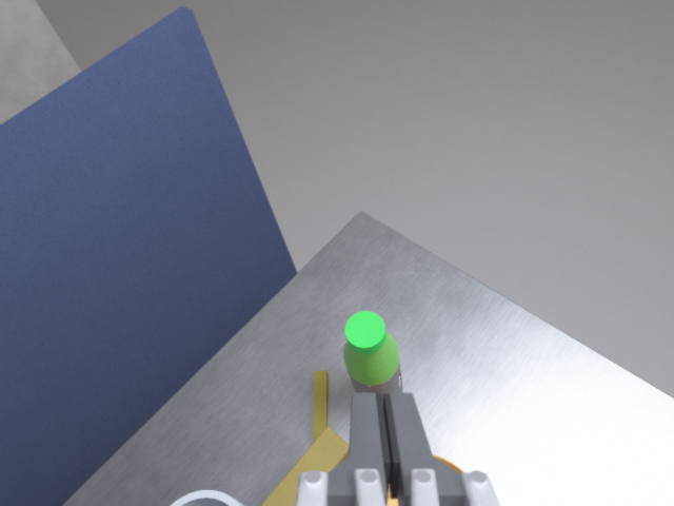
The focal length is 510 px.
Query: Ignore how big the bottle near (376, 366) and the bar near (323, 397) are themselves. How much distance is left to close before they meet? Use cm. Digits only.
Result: 2.9
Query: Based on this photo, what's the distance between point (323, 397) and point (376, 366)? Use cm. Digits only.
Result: 11.8
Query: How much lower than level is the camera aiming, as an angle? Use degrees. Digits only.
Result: 55
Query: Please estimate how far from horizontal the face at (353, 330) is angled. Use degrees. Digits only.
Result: 0
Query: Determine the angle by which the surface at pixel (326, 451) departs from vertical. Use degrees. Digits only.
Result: 90
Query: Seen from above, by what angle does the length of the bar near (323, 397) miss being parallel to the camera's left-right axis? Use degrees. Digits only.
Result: 90
